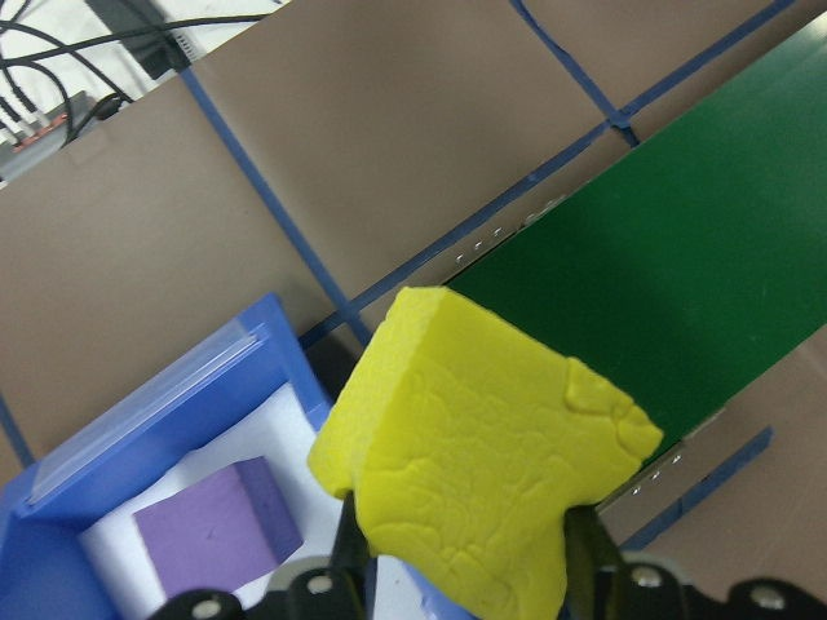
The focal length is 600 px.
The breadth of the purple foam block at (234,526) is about 7.7 cm.
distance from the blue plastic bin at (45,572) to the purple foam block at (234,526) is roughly 11.9 cm
